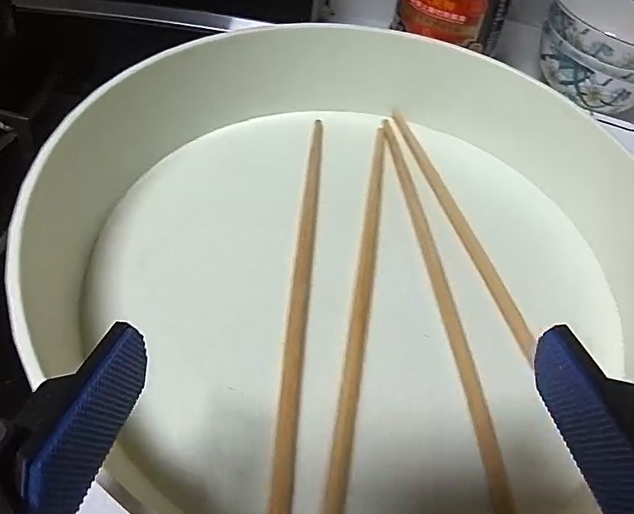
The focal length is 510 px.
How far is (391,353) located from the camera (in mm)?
209

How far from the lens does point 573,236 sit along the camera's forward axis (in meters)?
0.265

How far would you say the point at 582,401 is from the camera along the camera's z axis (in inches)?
3.49

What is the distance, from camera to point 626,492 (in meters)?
0.068

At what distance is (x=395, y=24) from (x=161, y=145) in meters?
0.254

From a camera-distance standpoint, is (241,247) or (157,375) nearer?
(157,375)

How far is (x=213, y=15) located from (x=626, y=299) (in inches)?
16.32

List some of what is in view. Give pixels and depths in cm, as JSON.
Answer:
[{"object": "large white round basin", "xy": [60, 207], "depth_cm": 19.4}]

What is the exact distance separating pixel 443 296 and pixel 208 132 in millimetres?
162

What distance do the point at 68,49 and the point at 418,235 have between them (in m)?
0.359

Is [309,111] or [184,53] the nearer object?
[184,53]

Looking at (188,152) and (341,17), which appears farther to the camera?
(341,17)

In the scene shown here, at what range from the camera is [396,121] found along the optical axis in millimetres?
307

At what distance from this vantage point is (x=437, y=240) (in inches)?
9.91

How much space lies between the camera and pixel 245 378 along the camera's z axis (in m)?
0.196

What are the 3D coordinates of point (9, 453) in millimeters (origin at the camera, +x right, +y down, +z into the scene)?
(-51, 34, 68)

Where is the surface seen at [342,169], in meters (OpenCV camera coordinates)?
(0.014, -0.048, 0.279)

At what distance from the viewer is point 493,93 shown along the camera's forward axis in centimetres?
28.1
